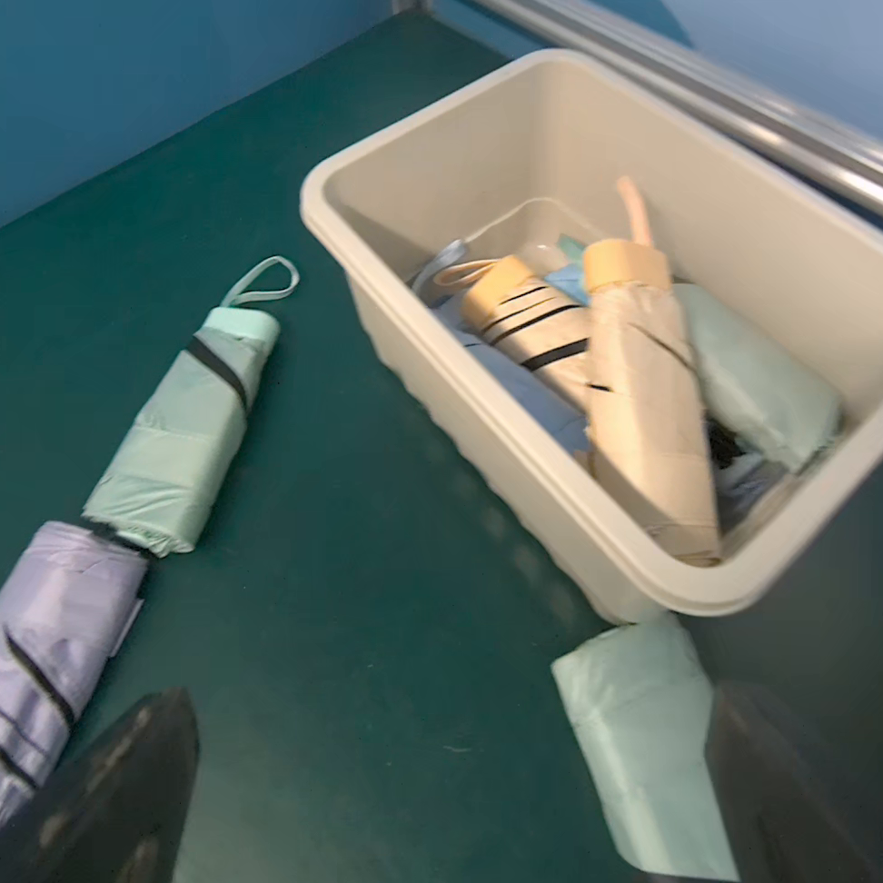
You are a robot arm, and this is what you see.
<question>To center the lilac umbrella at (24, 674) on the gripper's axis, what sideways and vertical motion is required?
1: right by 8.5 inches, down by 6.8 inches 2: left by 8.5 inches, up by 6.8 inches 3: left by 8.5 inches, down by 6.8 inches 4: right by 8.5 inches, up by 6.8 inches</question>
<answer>3</answer>
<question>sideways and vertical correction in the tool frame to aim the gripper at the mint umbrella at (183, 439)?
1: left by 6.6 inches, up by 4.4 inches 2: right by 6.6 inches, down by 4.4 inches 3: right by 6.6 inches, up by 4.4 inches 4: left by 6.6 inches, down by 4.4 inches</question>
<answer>4</answer>
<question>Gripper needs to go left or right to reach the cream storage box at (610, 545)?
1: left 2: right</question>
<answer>2</answer>
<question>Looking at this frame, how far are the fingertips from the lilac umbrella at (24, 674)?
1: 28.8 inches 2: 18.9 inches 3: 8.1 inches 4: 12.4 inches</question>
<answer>4</answer>
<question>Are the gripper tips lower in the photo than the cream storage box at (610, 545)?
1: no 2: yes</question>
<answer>2</answer>
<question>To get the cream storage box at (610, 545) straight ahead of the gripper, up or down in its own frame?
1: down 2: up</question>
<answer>1</answer>
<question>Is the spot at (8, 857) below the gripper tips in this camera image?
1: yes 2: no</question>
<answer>1</answer>
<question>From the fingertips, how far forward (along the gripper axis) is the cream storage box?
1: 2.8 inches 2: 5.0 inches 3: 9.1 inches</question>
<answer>2</answer>
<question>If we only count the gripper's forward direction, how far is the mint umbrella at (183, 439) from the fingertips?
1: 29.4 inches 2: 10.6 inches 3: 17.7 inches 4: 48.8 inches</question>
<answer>2</answer>
